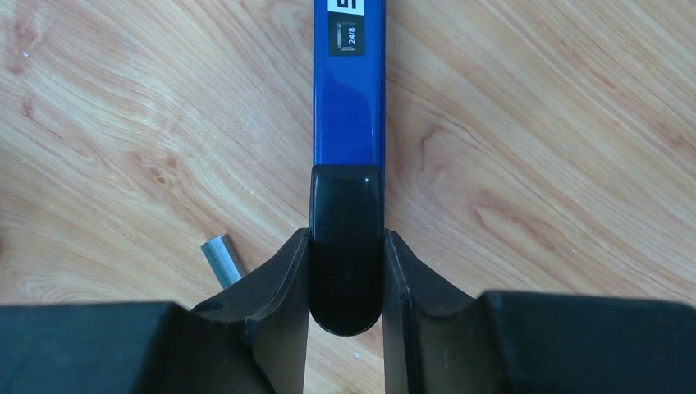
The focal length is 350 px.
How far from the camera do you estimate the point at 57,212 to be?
0.191 meters

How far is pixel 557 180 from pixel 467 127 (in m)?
0.053

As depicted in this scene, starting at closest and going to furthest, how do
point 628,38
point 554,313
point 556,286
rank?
point 554,313, point 628,38, point 556,286

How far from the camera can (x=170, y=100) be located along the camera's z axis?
175 millimetres

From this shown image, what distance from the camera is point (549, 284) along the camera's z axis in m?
0.186

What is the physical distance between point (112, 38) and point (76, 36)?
0.018 m

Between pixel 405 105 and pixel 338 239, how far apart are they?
0.265ft

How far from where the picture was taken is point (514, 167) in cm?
17.4

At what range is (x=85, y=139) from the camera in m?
0.181

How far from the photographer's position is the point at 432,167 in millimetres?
176

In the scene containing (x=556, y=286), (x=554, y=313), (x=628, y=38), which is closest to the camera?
(x=554, y=313)

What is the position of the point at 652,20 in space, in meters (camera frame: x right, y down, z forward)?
(0.138, -0.078, 0.157)

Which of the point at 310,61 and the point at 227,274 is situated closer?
the point at 310,61

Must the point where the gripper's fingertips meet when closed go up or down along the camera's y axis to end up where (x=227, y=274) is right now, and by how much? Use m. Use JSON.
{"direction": "down", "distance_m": 0.026}

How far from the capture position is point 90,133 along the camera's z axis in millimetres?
181

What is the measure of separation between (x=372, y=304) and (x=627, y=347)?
9.9 centimetres

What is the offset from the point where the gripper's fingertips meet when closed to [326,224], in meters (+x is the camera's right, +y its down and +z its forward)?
(-0.006, -0.007, -0.025)

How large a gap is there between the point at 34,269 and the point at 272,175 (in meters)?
0.151

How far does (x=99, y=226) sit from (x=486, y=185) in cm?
20.7

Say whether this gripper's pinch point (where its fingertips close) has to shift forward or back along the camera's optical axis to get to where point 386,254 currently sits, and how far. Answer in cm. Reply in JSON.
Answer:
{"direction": "back", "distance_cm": 3.3}

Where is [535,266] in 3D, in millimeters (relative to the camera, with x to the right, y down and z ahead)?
(101, 38, 184)

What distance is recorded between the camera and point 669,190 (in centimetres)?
17.2

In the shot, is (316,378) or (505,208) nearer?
(505,208)

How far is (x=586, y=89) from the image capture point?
0.164 meters

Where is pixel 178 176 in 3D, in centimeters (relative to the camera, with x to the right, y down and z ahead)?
(-8.7, -0.9, 18.3)

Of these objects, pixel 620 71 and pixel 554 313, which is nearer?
pixel 554 313

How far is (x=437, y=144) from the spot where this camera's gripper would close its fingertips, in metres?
0.067
